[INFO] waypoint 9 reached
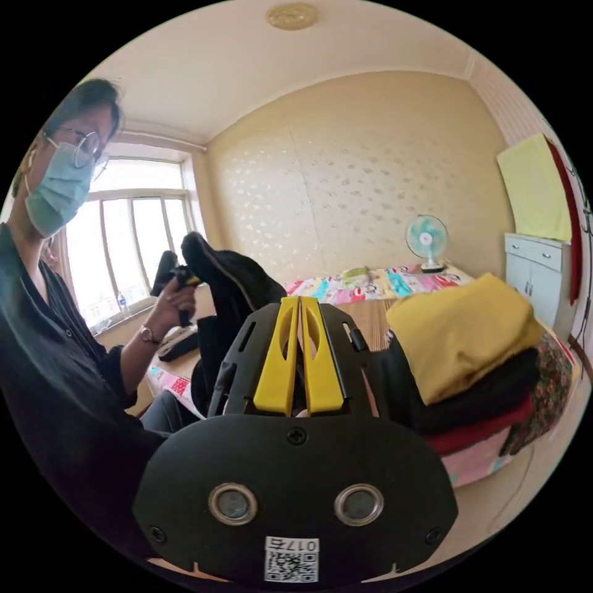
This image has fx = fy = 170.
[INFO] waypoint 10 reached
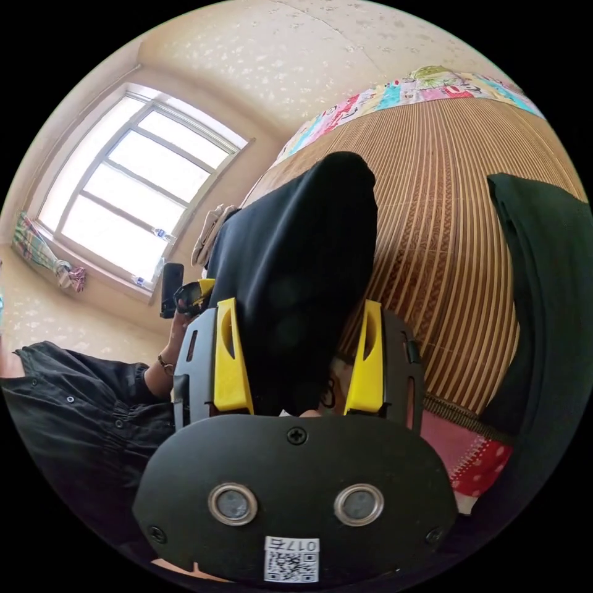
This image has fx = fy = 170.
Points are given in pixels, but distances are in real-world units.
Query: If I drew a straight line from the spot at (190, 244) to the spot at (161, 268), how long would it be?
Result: 36cm
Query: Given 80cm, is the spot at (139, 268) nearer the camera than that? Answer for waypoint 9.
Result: no
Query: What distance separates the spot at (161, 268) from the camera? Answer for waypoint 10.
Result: 132cm
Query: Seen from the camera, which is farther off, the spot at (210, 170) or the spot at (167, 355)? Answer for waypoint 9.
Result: the spot at (210, 170)
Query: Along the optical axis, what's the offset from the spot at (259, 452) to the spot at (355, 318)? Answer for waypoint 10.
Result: 14cm
